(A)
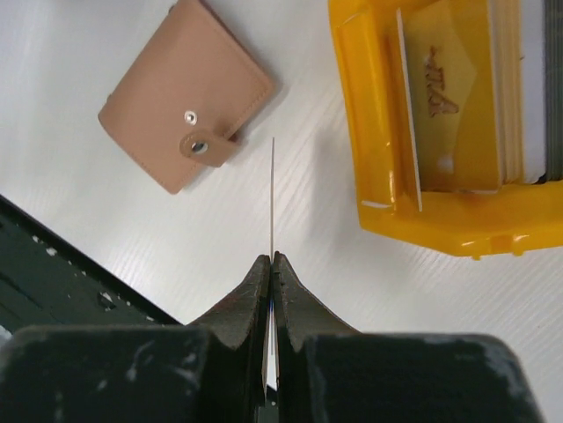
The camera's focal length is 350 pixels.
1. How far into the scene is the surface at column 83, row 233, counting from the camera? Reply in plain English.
From the lens, the surface at column 83, row 233 is about 286 mm away.
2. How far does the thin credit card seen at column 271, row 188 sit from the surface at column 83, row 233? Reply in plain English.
Taking depth into account, the surface at column 83, row 233 and the thin credit card seen at column 271, row 188 are 172 mm apart.
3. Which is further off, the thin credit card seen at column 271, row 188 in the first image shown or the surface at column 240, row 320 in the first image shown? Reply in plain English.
From the camera's viewpoint, the farther of the thin credit card seen at column 271, row 188 in the first image shown and the surface at column 240, row 320 in the first image shown is the thin credit card seen at column 271, row 188 in the first image shown.
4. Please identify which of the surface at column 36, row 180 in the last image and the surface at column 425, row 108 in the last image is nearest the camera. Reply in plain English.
Comparing how far the surface at column 36, row 180 in the last image and the surface at column 425, row 108 in the last image are from the camera, the nearer is the surface at column 425, row 108 in the last image.
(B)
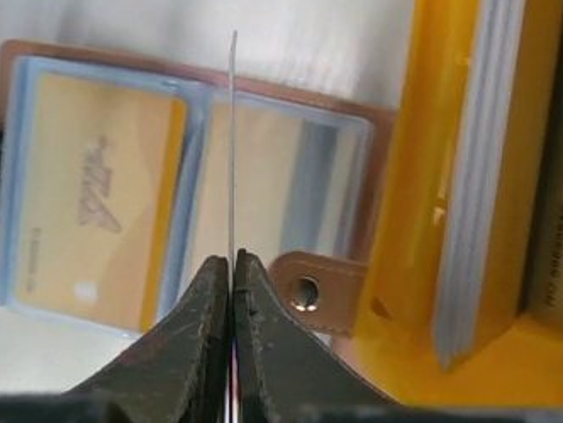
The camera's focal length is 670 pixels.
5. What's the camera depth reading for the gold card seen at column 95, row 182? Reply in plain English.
Seen from the camera, the gold card seen at column 95, row 182 lies at a depth of 224 mm.
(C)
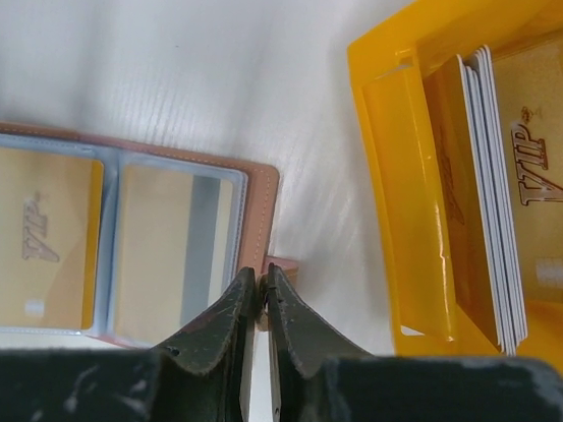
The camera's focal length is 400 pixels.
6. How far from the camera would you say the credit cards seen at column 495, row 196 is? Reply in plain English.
Along the camera's viewing axis, the credit cards seen at column 495, row 196 are 113 mm out.
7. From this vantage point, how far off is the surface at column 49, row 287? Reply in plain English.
The distance between the lens and the surface at column 49, row 287 is 183 mm.
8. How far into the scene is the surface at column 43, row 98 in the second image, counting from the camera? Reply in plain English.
The depth of the surface at column 43, row 98 in the second image is 222 mm.
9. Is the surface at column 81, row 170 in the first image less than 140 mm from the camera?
no
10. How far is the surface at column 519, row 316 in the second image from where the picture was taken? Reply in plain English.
Along the camera's viewing axis, the surface at column 519, row 316 in the second image is 159 mm out.
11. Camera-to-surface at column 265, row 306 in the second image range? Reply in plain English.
By my estimate, the surface at column 265, row 306 in the second image is 111 mm from the camera.
